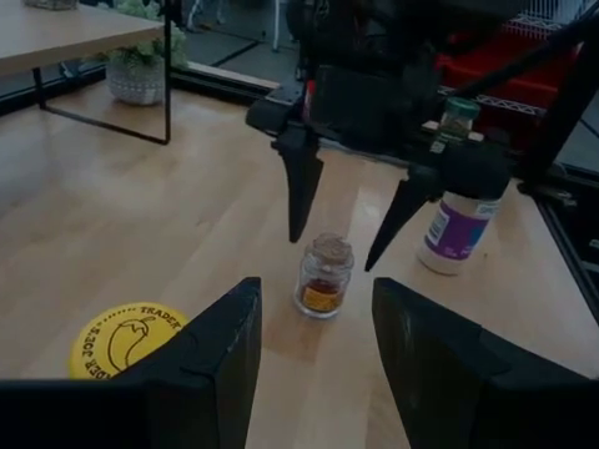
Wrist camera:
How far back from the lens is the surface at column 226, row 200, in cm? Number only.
45
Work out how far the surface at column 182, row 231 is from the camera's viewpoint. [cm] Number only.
39
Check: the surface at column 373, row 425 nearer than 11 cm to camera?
No
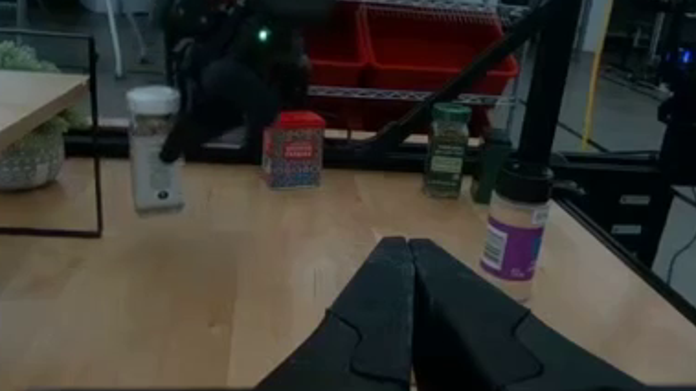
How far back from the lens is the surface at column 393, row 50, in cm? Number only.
219
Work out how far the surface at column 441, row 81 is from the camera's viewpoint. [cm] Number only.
205
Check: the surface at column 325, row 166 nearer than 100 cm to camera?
Yes
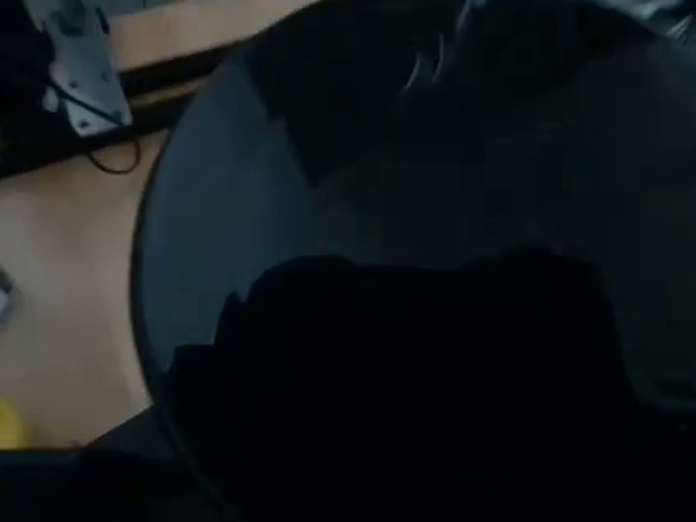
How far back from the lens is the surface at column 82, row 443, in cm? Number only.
35
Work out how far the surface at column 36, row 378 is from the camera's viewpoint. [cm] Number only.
37
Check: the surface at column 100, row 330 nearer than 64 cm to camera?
Yes
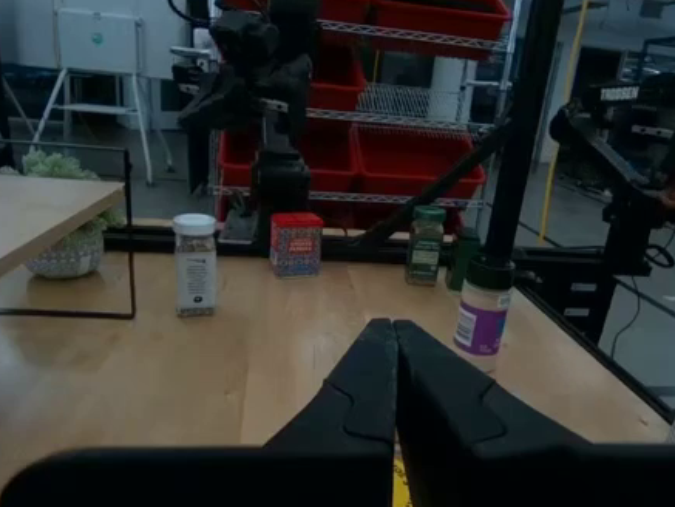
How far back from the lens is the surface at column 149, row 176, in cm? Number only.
435
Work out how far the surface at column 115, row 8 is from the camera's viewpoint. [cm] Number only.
430
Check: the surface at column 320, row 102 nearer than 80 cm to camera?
No
